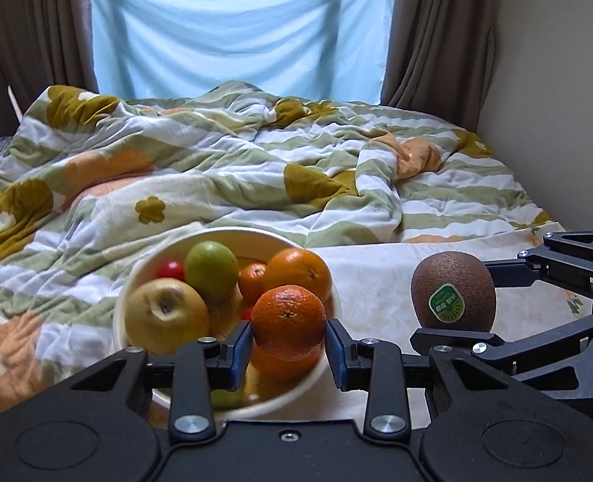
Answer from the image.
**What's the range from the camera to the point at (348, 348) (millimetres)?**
about 110 millimetres

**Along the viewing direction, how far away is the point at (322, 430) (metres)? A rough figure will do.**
about 0.06 metres

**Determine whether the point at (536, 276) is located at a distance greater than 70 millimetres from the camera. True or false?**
true

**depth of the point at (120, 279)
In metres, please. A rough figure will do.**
about 0.55 metres

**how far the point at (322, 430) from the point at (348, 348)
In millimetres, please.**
about 50 millimetres

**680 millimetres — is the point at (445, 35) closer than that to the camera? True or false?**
false

